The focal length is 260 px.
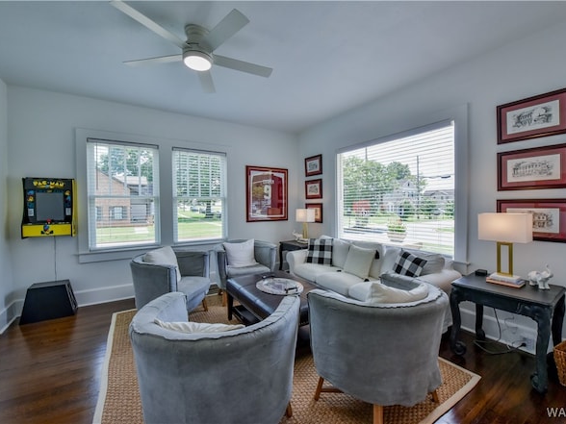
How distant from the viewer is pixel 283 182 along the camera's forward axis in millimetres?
5118

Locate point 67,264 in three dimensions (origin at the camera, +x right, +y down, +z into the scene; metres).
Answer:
(-2.81, 0.69, 3.44)

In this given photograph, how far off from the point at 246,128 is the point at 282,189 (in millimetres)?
1318

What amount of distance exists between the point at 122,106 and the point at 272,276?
3.19m

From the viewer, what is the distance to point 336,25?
210cm

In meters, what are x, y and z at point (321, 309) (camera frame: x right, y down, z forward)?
(0.24, 0.59, 1.58)

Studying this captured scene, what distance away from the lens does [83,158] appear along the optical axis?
3.47 metres

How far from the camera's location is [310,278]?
3.39 metres

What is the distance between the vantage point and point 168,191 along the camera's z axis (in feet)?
13.2

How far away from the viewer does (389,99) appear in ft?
11.4

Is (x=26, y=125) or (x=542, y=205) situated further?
(x=26, y=125)

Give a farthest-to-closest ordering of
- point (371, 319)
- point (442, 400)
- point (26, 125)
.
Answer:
point (26, 125), point (442, 400), point (371, 319)

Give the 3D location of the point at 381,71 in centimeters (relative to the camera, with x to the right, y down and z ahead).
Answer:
(108, -154, 284)

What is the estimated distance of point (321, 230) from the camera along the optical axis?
15.4 ft

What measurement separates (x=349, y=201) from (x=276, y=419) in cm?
334

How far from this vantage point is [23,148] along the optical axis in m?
3.19

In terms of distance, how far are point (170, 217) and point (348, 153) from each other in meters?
3.00

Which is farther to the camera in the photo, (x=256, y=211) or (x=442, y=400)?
(x=256, y=211)

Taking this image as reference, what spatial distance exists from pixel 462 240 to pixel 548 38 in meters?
1.90

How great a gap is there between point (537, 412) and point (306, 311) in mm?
1578

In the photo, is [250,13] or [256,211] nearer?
[250,13]

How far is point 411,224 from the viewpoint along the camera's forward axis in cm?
331

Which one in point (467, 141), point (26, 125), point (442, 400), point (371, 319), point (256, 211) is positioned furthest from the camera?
point (256, 211)
